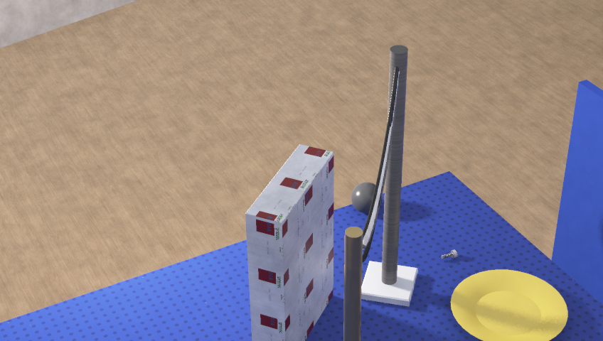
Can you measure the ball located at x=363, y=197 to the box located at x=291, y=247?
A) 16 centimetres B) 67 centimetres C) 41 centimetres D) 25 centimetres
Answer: C
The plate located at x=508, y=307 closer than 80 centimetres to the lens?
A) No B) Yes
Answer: A
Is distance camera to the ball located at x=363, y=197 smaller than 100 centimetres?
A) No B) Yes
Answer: A
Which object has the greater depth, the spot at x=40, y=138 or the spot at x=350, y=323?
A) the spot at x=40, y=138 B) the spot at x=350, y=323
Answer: A
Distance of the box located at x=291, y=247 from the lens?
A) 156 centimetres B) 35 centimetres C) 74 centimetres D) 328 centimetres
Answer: A
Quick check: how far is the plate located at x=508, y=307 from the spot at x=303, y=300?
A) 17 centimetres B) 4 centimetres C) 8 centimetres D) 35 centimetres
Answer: D
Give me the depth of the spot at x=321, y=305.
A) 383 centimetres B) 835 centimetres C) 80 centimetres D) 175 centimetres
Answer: D
